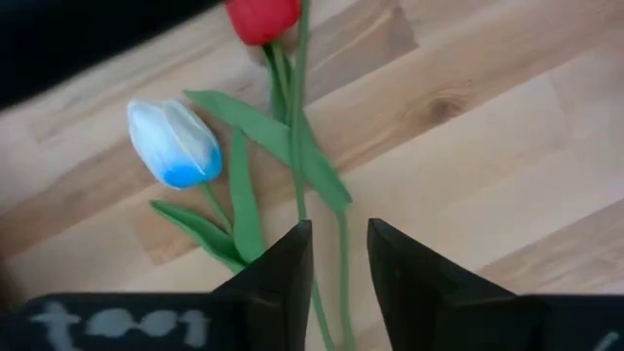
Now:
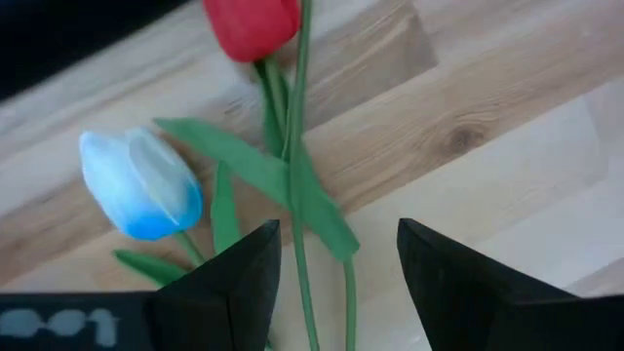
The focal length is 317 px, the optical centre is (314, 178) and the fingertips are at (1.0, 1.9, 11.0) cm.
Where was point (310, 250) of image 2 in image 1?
[309, 202]
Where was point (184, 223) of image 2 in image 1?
[209, 173]
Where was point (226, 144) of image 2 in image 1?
[242, 113]
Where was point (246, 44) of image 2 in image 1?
[256, 30]
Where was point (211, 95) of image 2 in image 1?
[228, 75]
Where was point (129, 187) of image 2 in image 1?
[167, 143]
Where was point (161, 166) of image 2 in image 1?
[190, 128]
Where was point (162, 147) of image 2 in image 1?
[191, 115]
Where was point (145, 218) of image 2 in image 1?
[180, 170]
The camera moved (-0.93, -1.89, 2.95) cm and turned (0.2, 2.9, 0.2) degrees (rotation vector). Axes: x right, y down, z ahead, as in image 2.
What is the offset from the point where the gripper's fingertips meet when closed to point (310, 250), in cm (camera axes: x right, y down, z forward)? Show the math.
Same point in image 1: (309, 202)
Lens distortion: small
Corrected for the turn = (309, 202) rotated by (-0.2, -2.9, -0.2) degrees = (293, 203)
Disparity in y = 203 - 250 = -47 px
Pixels from centre = 203 - 178 = 25 px
Depth = (focal length · move down - pixels from centre · move ahead) / disparity = (317 · (-1.89) - 25 · 2.95) / (-47) = (-599.13 - 73.75) / (-47) = -672.88 / (-47) = 14.3 cm
Right of the camera = (x - centre x) · depth / focal length = (310 - 314) · 14.3 / 317 = -0.2 cm
Down from the camera = (y - centre y) · depth / focal length = (250 - 178) · 14.3 / 317 = 3.2 cm
From the fingertips = (right, down, depth) - fingertips = (-0.2, 3.2, 14.3) - (1.0, 1.9, 11.0) = (-1.2, 1.3, 3.3) cm
Would closing now pinch that exact spot? no
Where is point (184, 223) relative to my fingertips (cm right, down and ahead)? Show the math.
Same point in image 1: (209, 173)
Lens distortion: small
Corrected for the turn = (209, 173) rotated by (-0.2, -2.9, -0.2) degrees = (191, 174)
Disparity in y = 174 - 223 = -49 px
Pixels from centre = 174 - 178 = -4 px
Depth = (focal length · move down - pixels from centre · move ahead) / disparity = (317 · (-1.89) - (-4) · 2.95) / (-49) = (-599.13 - (-11.8)) / (-49) = -587.33 / (-49) = 12.0 cm
Right of the camera = (x - centre x) · depth / focal length = (184 - 314) · 12.0 / 317 = -4.9 cm
Down from the camera = (y - centre y) · depth / focal length = (223 - 178) · 12.0 / 317 = 1.7 cm
From the fingertips = (right, down, depth) - fingertips = (-4.9, 1.7, 12.0) - (1.0, 1.9, 11.0) = (-5.9, -0.2, 1.0) cm
Would closing now pinch that exact spot? no
